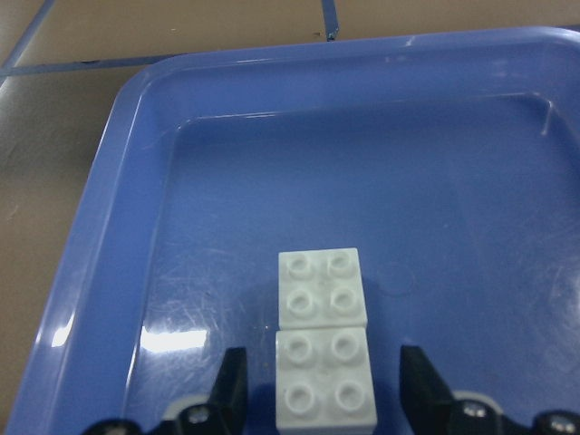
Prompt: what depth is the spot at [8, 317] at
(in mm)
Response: 188 mm

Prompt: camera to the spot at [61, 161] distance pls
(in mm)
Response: 246 mm

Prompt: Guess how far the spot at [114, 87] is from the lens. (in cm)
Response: 28.5 cm

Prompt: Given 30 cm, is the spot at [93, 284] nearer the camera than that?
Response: Yes

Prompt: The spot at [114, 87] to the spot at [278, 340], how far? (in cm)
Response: 22.1 cm

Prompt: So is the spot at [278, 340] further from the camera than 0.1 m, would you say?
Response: Yes

